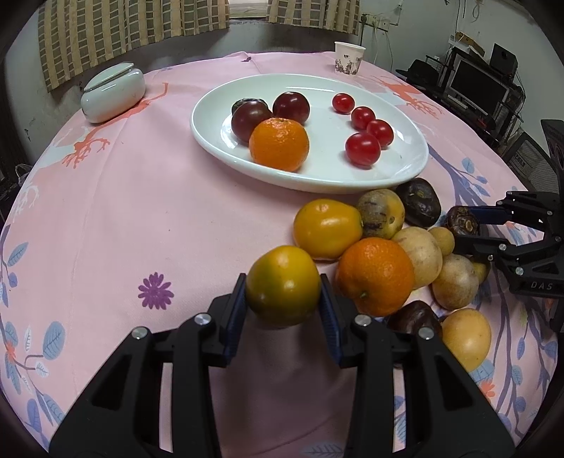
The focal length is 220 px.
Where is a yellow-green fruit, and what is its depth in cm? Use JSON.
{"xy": [283, 284], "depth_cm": 9.2}
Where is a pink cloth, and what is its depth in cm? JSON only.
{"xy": [141, 218], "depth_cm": 14.5}
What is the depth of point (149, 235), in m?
0.138
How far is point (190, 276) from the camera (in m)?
0.124
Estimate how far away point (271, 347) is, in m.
0.104
